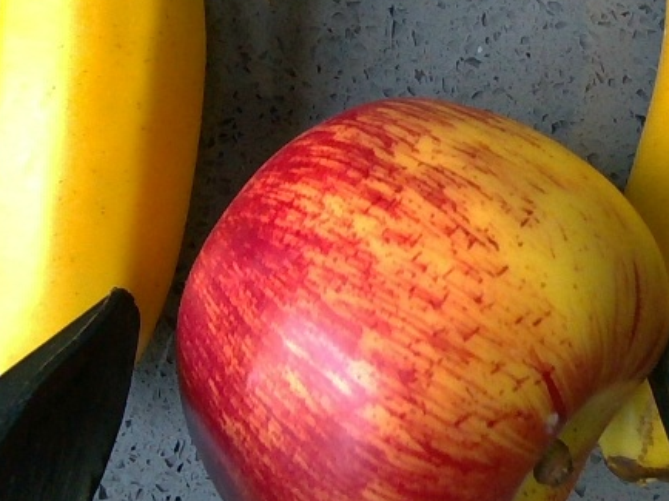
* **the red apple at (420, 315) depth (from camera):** 6.9 centimeters
